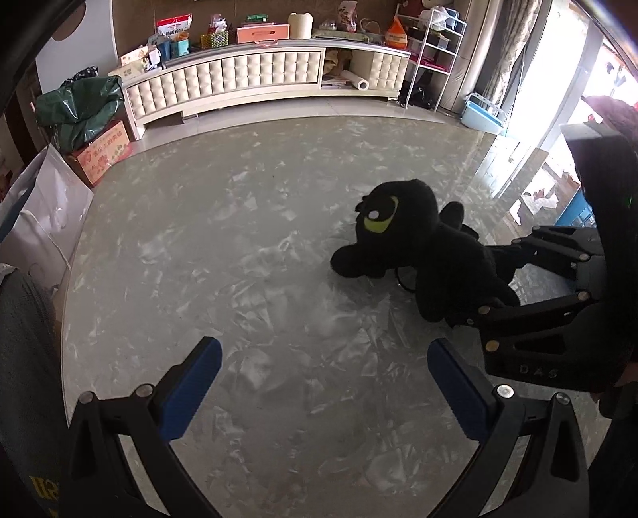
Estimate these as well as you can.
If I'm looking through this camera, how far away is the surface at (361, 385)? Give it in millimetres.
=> 130
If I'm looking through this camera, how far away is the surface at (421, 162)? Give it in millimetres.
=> 253
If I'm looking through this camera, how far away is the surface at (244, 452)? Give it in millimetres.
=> 101
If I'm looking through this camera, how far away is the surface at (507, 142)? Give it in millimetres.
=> 378
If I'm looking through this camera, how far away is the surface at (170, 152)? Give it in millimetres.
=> 223
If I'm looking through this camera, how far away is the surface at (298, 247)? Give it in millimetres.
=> 173
